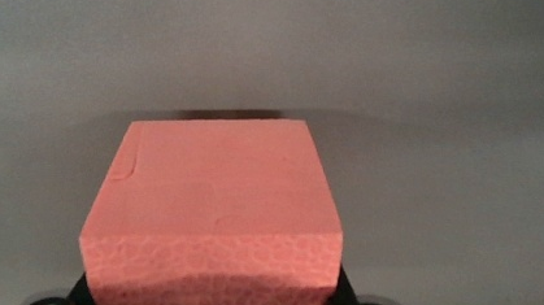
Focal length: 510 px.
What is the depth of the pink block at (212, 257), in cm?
11.6
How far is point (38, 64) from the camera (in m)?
0.179
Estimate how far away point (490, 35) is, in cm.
17.7
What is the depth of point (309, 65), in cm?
18.0
